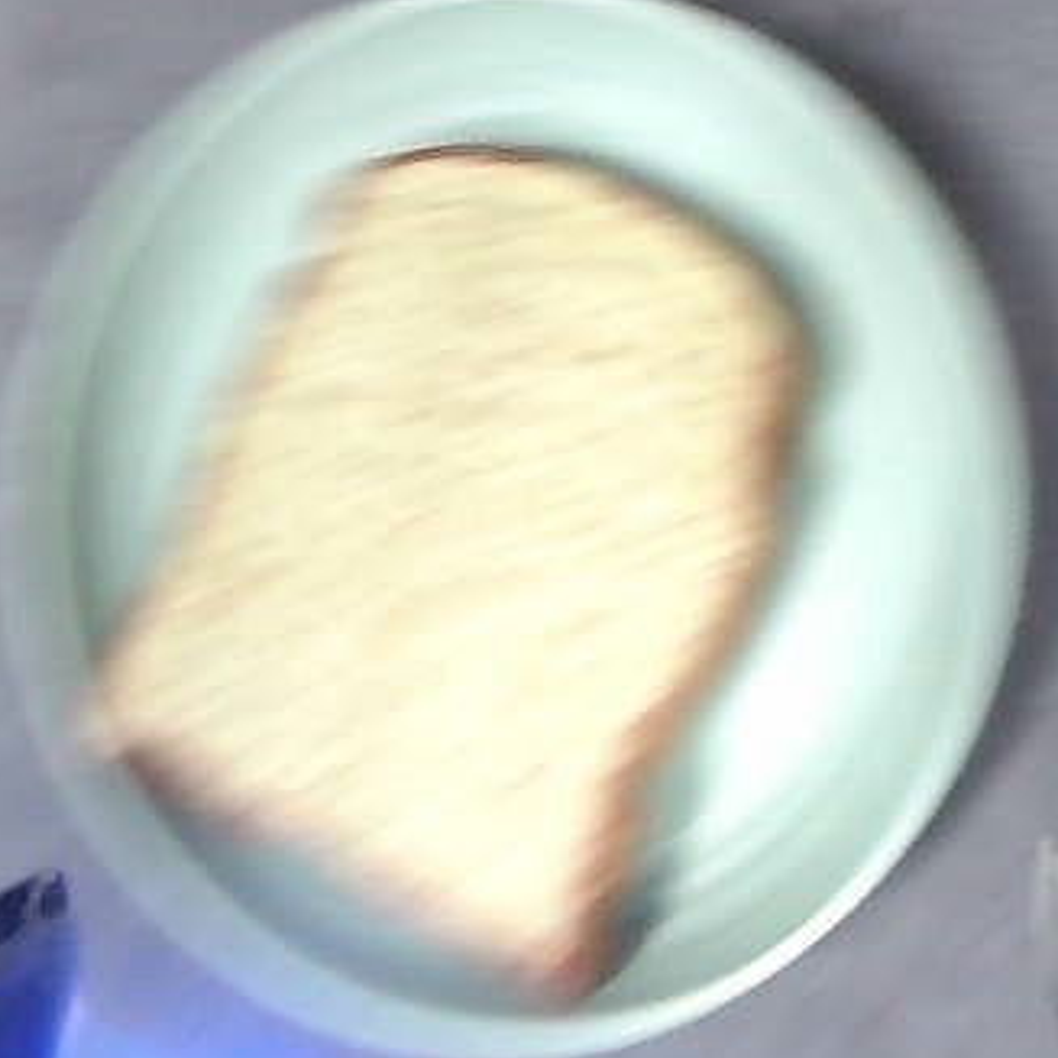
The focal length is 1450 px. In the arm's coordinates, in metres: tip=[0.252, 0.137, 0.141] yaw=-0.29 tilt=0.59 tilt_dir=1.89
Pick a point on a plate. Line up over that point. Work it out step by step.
Plate: pixel (933, 344)
Where the gripper would land: (811, 857)
Gap right in the image ~ 0.021 m
Gap up in the image ~ 0.084 m
Image right, in the arm's axes = (cos(yaw), sin(yaw)) = (cos(-0.29), sin(-0.29)) = (0.958, -0.286)
Image up, in the arm's axes = (-sin(yaw), cos(yaw)) = (0.286, 0.958)
Move = gap right * image right + gap up * image up = 0.021 * (0.958, -0.286) + 0.084 * (0.286, 0.958) = (0.044, 0.074) m
Target = tip + move = (0.252, 0.137) + (0.044, 0.074) = (0.296, 0.211) m
Distance to move = sqrt(0.044**2 + 0.074**2) = 0.086 m
Already lined up (within 0.02 m)? 0.086 >= 0.02, so no
